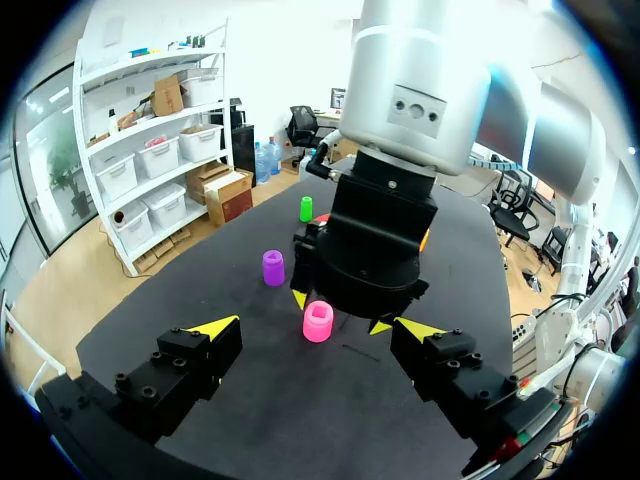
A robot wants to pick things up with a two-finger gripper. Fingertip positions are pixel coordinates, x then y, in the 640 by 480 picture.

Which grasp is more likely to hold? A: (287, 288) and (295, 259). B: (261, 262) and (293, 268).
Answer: B

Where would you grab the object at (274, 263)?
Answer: [[258, 272], [289, 268]]

